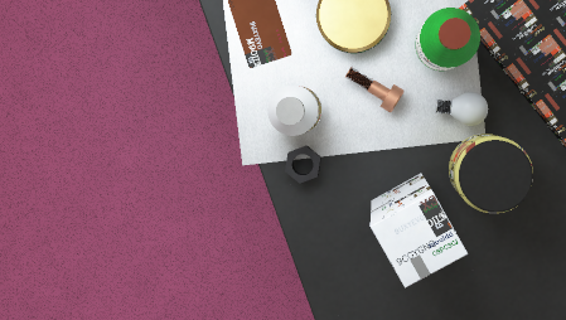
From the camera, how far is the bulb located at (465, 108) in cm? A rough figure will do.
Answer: 106 cm.
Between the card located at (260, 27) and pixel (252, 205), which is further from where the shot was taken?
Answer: Pixel (252, 205).
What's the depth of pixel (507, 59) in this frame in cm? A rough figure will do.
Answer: 106 cm.
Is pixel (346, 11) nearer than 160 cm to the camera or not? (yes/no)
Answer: Yes.
